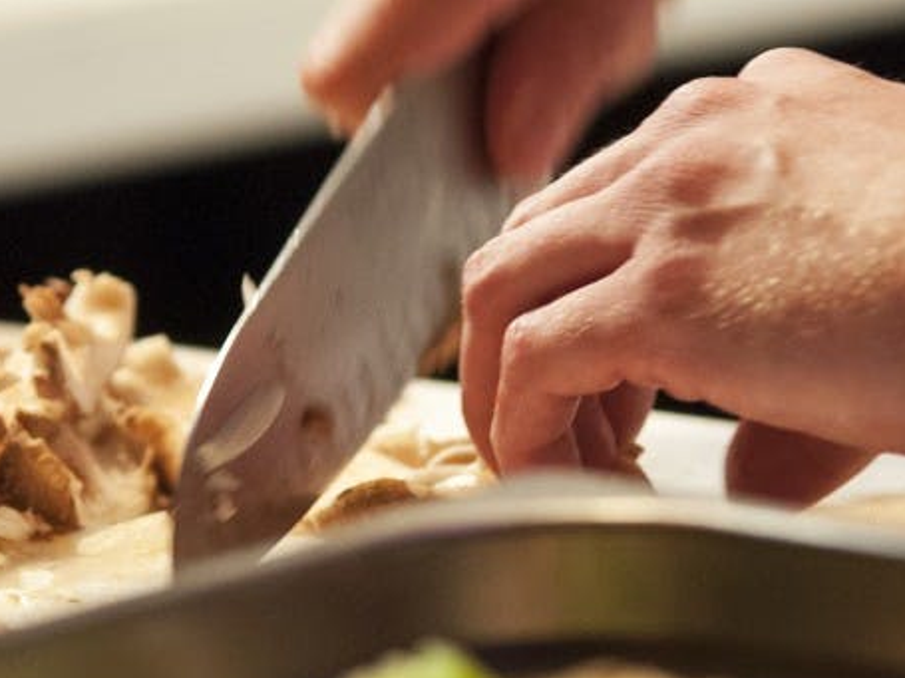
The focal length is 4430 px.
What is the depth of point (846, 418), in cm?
114.4
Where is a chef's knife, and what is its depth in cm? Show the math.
Position in the image: (341, 319)
Endpoints: (181, 565), (476, 64)
Size in the image = √((476 - 181)² + (565 - 64)²) = 581 px
Actual size ≈ 15.2 cm
Distance = focal length · actual size / size in the image = 4430 · 15.2 / 581 = 115.9 cm
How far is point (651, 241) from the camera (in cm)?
118.6
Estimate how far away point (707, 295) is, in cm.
116.8
